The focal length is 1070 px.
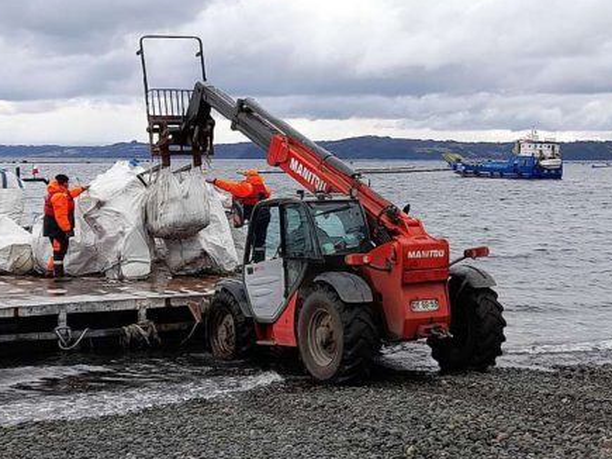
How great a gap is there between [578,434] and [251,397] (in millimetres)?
3746

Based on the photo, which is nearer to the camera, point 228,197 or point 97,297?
point 97,297

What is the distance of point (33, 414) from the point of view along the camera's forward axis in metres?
11.3

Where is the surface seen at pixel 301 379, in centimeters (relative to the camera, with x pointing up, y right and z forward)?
(-170, -5, 1213)

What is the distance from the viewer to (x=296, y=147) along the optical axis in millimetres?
12751

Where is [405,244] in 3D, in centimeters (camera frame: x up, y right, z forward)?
(-15, 101, 1070)

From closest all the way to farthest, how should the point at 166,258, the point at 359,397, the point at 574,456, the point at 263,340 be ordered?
the point at 574,456 < the point at 359,397 < the point at 263,340 < the point at 166,258

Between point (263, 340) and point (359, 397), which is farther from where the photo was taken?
point (263, 340)

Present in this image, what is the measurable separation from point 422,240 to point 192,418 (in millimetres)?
2954

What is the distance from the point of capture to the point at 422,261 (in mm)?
10759

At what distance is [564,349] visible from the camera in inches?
628

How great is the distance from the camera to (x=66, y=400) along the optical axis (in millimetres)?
11944

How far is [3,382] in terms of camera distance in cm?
1293

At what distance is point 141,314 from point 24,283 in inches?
99.7

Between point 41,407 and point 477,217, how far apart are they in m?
44.8

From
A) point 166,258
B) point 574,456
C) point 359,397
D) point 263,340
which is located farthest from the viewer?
point 166,258

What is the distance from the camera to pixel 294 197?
12134 mm

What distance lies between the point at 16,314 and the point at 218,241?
4.31 meters

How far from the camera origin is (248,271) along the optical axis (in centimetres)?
1273

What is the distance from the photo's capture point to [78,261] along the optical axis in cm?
1645

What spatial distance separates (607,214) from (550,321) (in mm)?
40982

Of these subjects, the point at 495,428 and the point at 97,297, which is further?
the point at 97,297

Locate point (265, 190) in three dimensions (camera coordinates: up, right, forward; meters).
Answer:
(0.63, -0.67, 17.51)
